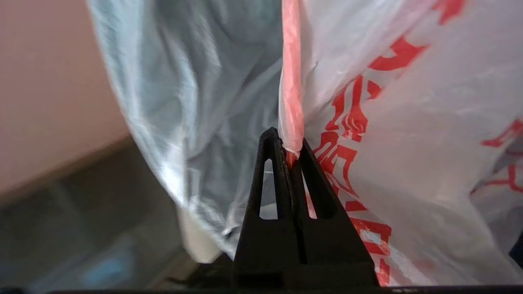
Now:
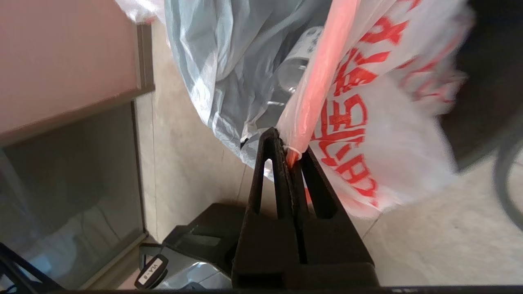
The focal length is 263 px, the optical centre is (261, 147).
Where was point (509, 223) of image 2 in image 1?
out of view
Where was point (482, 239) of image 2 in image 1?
out of view
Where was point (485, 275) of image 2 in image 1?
out of view
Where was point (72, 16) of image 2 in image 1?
[84, 60]
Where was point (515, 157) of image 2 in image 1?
out of view
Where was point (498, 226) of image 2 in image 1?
out of view
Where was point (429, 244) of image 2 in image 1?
out of view
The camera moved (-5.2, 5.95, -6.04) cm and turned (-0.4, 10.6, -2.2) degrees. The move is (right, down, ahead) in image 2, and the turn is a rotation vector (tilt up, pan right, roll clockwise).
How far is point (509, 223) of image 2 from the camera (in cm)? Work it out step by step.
In image 1: out of view, so can't triangulate
Depth by eye ≈ 40.3 cm
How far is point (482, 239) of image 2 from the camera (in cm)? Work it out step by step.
In image 1: out of view, so can't triangulate
Depth by eye ≈ 43.4 cm
